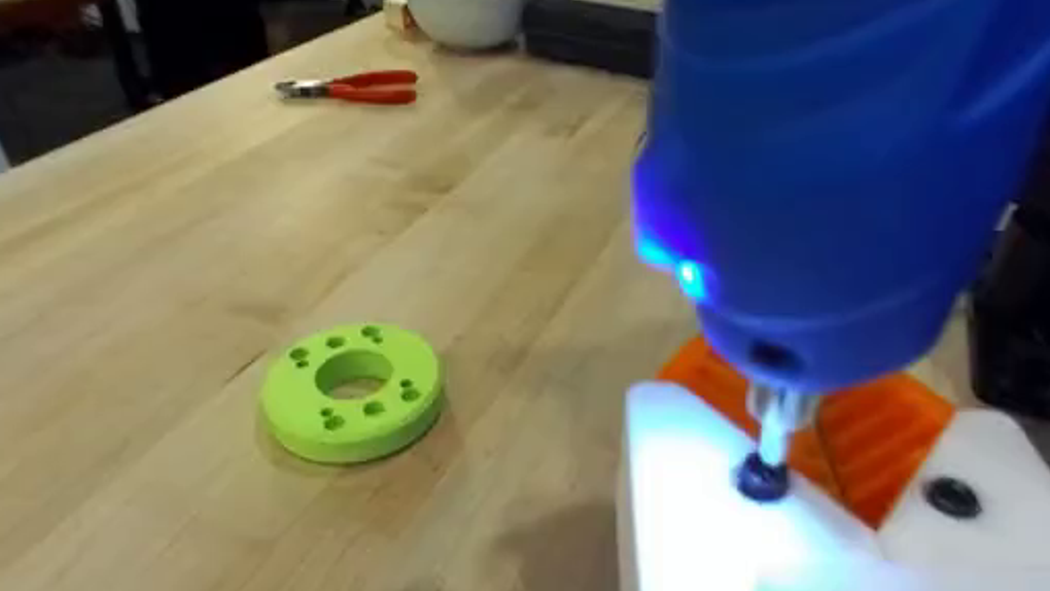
The distance between the lens and the white bowl located at (x=470, y=21) is 81.0 cm.
The real width of the lime-green disc located at (x=338, y=429) is roughly 8.6 cm.
The lime-green disc located at (x=338, y=429) sits 35.2 cm from the camera.
